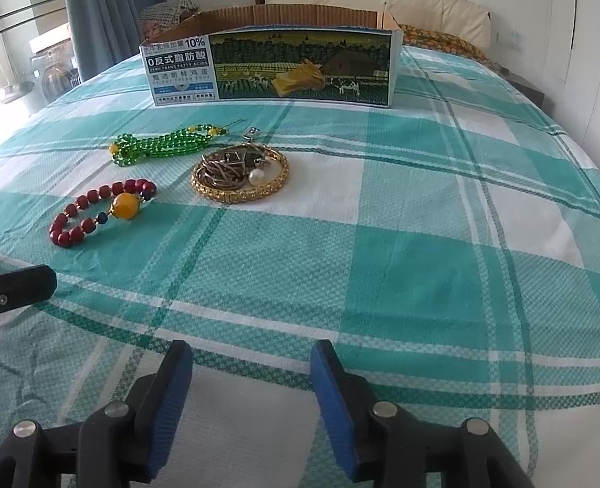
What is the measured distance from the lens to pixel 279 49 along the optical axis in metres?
0.281

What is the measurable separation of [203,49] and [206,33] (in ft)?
0.670

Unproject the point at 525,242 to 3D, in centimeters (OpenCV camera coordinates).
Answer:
(15.1, -0.3, 17.6)

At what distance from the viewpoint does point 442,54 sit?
2.013 ft

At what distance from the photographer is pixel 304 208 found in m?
0.192

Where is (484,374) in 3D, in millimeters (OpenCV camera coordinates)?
(84, 55, 117)

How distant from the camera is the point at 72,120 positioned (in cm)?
34.2

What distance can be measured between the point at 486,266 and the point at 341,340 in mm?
98

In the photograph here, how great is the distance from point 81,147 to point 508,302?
38.8 centimetres

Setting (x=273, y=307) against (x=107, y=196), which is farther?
(x=107, y=196)

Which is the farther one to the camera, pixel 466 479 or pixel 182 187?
pixel 182 187

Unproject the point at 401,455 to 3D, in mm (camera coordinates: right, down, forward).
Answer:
(24, 44, 56)

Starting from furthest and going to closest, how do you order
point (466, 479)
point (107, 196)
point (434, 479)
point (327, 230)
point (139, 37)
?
point (139, 37) → point (107, 196) → point (327, 230) → point (434, 479) → point (466, 479)

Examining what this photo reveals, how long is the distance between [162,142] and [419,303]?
22.5 cm

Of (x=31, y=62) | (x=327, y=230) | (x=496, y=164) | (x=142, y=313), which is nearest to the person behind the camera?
(x=142, y=313)

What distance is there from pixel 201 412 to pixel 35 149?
388 mm

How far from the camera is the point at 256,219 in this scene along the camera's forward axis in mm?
185

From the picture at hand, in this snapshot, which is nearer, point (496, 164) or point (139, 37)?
point (496, 164)

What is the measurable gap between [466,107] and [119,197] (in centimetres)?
39.0

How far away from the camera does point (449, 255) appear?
167 mm

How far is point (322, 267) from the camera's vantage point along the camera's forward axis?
0.522ft

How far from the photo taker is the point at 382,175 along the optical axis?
22.0 centimetres

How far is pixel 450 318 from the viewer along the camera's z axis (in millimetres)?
138
